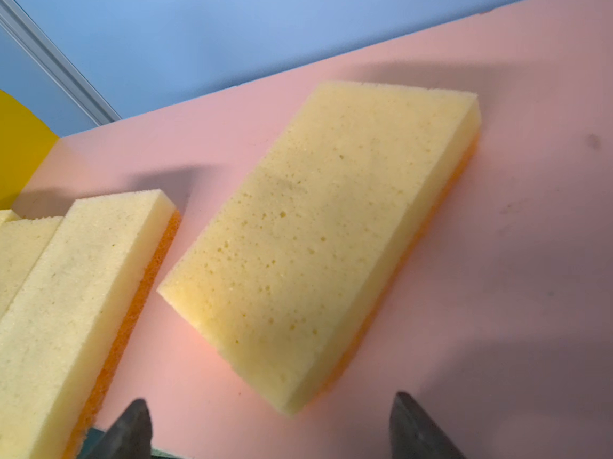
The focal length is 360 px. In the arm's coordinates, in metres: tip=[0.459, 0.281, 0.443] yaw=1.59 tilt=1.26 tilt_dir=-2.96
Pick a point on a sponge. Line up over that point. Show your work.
Sponge: at (319, 243)
Going straight down, the gripper lands at: (292, 437)
Offset right in the image ≈ 0.022 m
Offset up in the image ≈ 0.047 m
Image right, in the arm's axes = (cos(yaw), sin(yaw)) = (cos(1.59), sin(1.59)) = (-0.019, 1.000)
Image up, in the arm's axes = (-sin(yaw), cos(yaw)) = (-1.000, -0.019)
Move = offset right · image right + offset up · image up = 0.022 · (-0.019, 1.000) + 0.047 · (-1.000, -0.019) = (-0.047, 0.021) m
Goal = tip + move = (0.459, 0.281) + (-0.047, 0.021) = (0.412, 0.302) m
Length of the move = √((-0.047)² + 0.021²) = 0.051 m
Lined up before the move (within 0.02 m)? 0.051 ≥ 0.02, so no
